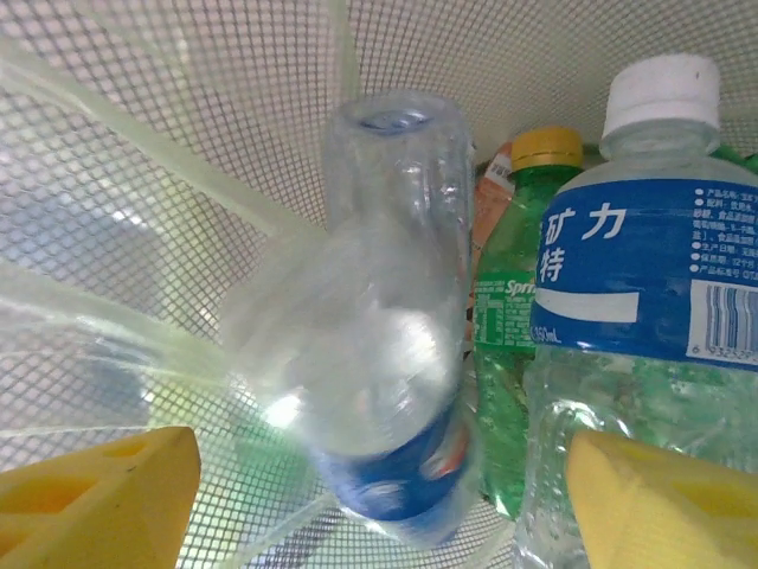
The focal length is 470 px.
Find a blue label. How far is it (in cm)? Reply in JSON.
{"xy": [648, 263], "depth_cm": 11.5}
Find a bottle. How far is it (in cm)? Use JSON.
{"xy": [646, 307], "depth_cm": 11.3}
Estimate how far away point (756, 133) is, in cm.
16.9
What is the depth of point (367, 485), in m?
0.125
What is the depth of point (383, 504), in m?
0.126
